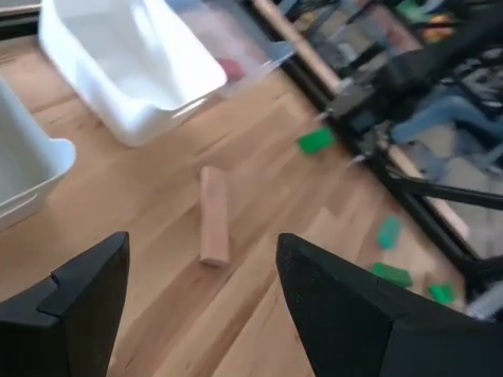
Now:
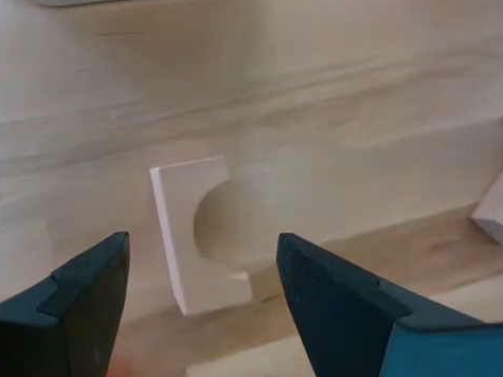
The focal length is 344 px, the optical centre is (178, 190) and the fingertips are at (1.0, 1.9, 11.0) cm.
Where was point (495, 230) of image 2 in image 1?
[213, 261]
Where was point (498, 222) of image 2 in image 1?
[211, 257]
